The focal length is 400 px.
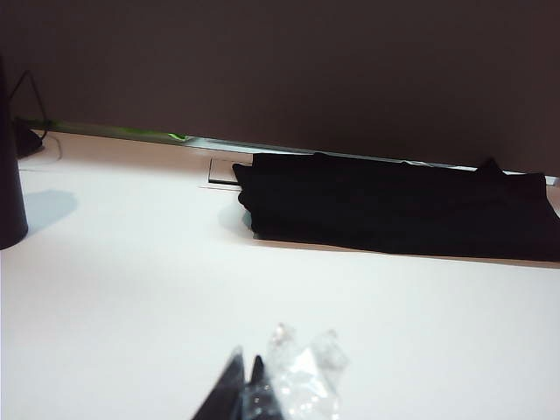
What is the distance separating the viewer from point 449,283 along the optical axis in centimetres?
42.2

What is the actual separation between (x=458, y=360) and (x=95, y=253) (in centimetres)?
33.6

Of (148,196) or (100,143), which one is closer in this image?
(148,196)

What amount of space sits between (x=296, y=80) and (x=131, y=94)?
0.261 meters

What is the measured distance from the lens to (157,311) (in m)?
0.326

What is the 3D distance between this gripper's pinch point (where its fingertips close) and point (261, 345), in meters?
0.224

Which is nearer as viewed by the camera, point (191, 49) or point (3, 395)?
point (3, 395)

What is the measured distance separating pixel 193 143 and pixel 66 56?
0.722 feet

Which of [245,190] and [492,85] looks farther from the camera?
[492,85]

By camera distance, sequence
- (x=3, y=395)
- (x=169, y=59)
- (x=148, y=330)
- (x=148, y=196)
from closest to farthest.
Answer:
(x=3, y=395) → (x=148, y=330) → (x=148, y=196) → (x=169, y=59)

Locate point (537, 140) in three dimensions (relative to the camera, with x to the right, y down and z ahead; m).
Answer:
(0.454, -0.128, 0.724)

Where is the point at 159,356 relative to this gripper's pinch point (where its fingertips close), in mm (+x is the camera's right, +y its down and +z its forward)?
(-83, 67, 193)

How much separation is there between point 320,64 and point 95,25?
0.334m

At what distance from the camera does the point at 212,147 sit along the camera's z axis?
674 millimetres

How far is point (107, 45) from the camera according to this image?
1.937ft

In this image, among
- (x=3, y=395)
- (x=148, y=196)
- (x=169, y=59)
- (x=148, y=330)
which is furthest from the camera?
(x=169, y=59)

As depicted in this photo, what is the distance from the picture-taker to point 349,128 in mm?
685

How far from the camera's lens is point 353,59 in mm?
622

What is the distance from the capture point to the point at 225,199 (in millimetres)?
514

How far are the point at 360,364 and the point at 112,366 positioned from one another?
18.0 cm

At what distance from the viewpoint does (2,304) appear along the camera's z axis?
1.008 ft

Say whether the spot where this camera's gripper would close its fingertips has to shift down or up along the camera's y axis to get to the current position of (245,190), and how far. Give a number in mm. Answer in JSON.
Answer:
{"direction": "up", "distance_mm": 65}

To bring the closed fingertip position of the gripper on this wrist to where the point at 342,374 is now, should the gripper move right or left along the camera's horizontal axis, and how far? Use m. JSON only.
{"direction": "right", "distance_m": 0.050}

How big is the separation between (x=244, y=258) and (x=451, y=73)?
47.5 centimetres

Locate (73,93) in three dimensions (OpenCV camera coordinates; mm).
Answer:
(-335, -185, 625)

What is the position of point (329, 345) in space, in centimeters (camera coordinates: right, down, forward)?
(3.4, 10.7, 31.9)

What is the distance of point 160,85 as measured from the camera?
0.626 meters
